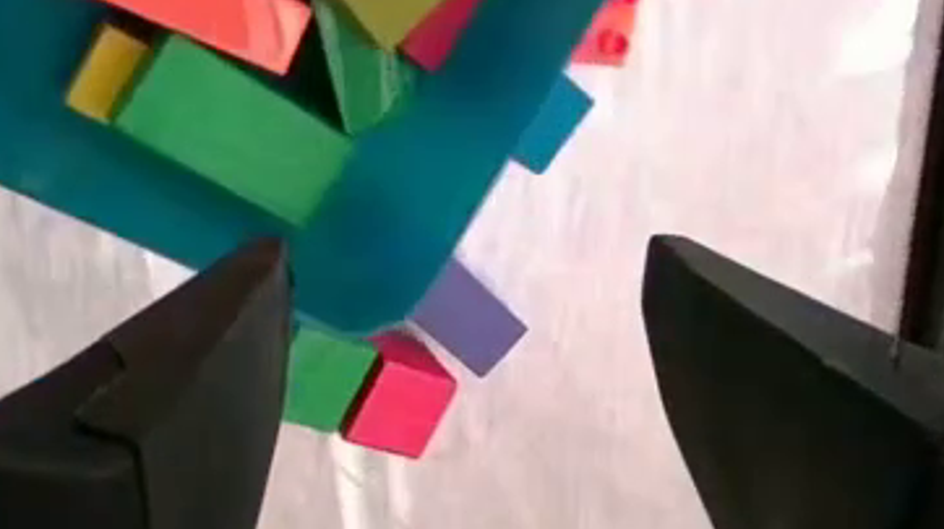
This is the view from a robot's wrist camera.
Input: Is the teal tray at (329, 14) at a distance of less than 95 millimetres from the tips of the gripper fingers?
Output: No.
